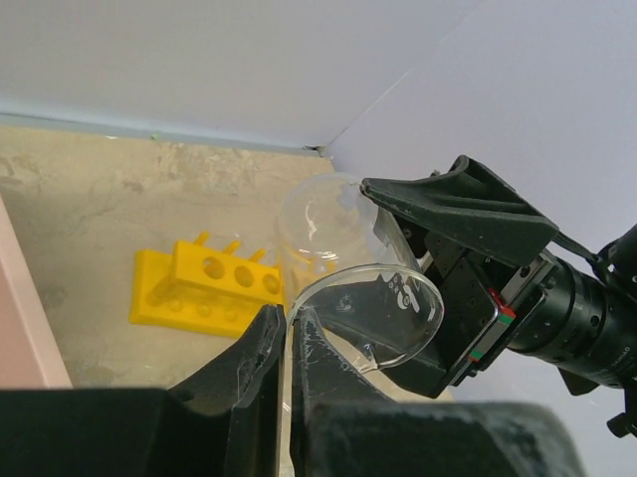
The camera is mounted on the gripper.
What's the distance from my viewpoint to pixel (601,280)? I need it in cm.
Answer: 23.3 centimeters
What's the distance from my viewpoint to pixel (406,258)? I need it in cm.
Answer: 15.9 centimeters
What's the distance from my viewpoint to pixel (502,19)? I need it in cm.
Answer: 61.3 centimeters
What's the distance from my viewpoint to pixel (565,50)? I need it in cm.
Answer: 56.3 centimeters
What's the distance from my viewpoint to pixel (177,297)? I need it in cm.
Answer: 41.8 centimeters
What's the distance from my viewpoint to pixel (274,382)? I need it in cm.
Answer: 8.9 centimeters
